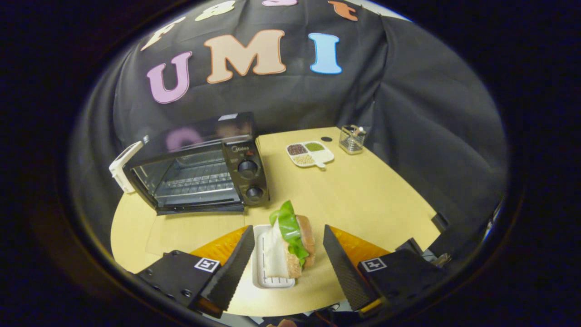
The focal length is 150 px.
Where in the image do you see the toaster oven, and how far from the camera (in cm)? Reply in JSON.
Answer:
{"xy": [199, 170], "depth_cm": 41.3}

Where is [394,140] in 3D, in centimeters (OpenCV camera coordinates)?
(62.9, -20.7, 75.4)

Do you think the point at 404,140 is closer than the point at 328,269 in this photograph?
No

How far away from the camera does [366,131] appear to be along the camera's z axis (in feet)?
2.884

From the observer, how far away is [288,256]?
138 mm

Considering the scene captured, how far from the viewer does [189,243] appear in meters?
0.236

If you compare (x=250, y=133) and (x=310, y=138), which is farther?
(x=310, y=138)

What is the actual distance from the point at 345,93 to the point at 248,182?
72.6 cm

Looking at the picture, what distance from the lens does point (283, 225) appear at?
0.167 m

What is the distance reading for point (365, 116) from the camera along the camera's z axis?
81.3 centimetres

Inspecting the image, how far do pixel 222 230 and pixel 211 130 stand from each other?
0.255 metres

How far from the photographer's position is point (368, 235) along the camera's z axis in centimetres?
26.7

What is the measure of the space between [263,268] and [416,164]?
0.916 metres

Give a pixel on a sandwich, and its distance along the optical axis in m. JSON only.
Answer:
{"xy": [292, 243], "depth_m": 0.148}

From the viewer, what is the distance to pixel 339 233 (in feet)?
0.385

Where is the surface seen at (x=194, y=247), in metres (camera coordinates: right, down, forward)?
(-0.220, 0.198, 0.228)

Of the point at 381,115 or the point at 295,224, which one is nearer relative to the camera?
the point at 295,224

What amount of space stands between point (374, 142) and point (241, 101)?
0.882 m

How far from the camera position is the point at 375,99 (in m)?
0.754
